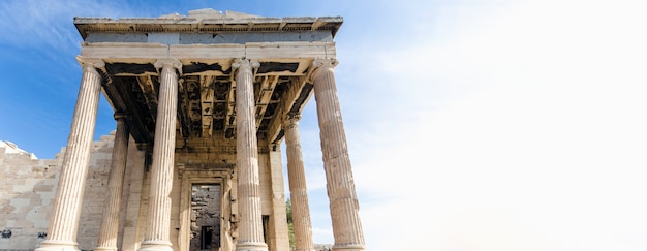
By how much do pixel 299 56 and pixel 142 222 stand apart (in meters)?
11.4

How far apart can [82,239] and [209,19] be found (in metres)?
11.7

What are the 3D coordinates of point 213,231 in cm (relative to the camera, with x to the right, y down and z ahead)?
(-701, 678, 2384)

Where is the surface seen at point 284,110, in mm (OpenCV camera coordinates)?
(-1827, -731, 17656)

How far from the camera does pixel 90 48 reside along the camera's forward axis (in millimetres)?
12961

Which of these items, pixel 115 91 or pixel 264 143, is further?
pixel 264 143

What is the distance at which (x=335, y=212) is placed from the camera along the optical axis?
11812mm

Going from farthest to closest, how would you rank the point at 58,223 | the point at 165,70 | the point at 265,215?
the point at 265,215 > the point at 165,70 > the point at 58,223

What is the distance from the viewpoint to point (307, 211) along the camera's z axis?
1658cm

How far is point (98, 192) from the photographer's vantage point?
17781 mm

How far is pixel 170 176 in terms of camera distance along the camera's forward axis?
37.7ft

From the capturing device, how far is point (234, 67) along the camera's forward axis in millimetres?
13336

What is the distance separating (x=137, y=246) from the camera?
1714 centimetres

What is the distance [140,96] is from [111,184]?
13.1ft

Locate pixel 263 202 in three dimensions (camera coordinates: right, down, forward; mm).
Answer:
(-3168, 4061, 19625)

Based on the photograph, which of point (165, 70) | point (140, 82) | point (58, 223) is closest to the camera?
point (58, 223)

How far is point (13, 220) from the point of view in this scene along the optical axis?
16578 millimetres

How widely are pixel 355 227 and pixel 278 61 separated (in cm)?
647

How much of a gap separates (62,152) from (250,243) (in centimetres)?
1316

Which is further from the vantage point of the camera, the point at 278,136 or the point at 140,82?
the point at 278,136

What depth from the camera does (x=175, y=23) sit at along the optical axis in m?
13.3

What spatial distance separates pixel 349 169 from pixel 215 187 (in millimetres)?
16073
